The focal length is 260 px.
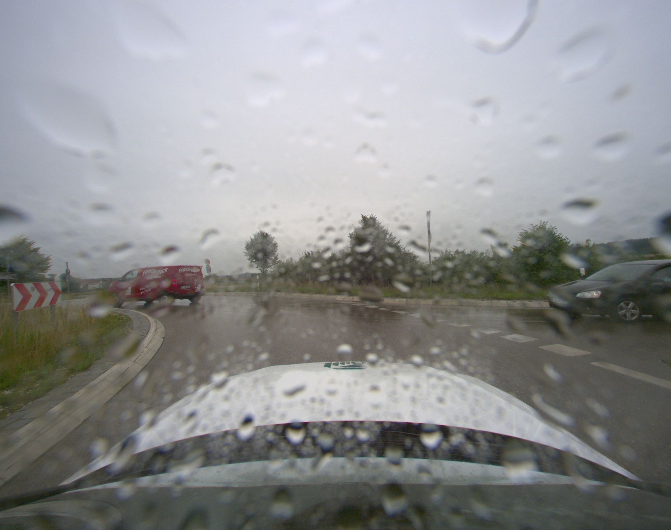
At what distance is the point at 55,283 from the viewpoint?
5.95 metres

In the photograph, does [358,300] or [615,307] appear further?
[358,300]

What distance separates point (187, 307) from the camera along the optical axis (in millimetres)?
12353

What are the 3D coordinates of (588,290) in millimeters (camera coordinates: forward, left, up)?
(6286, -6318, -618)

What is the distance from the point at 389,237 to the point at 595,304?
46.8 feet

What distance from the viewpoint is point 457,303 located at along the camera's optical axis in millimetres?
9562

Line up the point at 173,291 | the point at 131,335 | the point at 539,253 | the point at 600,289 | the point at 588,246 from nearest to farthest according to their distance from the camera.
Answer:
the point at 131,335
the point at 600,289
the point at 173,291
the point at 539,253
the point at 588,246

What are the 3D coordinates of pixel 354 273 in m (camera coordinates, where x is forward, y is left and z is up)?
(20.58, -1.56, -0.64)

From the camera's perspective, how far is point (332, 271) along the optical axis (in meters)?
22.5

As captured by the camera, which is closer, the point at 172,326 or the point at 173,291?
the point at 172,326

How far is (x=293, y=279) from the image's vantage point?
23.6 m

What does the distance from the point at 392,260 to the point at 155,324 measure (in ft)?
46.0

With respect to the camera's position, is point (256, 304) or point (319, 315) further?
point (256, 304)

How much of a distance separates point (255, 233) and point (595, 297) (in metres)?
25.6

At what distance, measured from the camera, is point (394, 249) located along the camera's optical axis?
1954 centimetres

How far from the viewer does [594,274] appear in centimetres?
742

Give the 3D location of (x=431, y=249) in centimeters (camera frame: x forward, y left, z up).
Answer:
(1136, -427, 68)

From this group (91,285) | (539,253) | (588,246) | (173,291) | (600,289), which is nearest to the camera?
(600,289)

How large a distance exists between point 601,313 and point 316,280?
1762cm

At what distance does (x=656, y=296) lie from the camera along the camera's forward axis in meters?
5.90

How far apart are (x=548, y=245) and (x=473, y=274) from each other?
4.69 meters

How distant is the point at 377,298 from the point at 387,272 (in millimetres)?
6824

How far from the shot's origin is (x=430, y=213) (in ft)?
37.0
